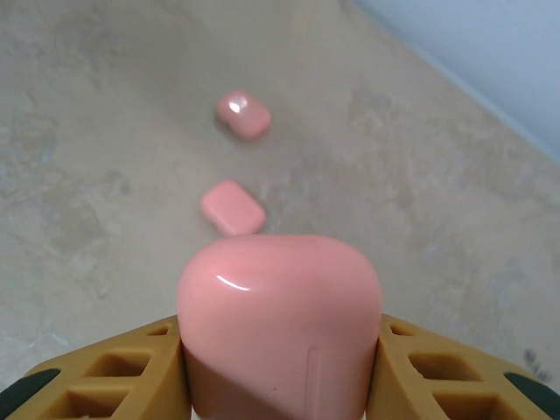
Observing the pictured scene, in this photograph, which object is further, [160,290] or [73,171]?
[73,171]

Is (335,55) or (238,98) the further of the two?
(335,55)

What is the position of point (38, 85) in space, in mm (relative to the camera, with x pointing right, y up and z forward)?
(-254, 130, 363)

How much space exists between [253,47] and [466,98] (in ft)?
1.02

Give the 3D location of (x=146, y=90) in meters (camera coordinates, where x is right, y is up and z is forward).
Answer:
(-0.148, 0.133, 0.387)

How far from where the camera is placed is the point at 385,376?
7.3cm

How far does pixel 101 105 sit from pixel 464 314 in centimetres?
42.9

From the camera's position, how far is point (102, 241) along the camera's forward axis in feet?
0.99

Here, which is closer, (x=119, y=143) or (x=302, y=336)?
(x=302, y=336)

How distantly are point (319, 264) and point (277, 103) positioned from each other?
37.3 centimetres

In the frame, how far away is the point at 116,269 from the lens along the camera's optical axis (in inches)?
11.48

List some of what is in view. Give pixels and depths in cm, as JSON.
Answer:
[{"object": "pink charging case", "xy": [277, 305], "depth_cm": 6.6}]

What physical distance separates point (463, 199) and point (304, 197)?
7.58 inches

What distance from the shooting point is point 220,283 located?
2.65 inches

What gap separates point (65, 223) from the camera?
0.30 metres

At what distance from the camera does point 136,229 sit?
0.31 m

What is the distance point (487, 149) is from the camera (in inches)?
17.67

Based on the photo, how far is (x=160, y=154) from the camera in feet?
1.16
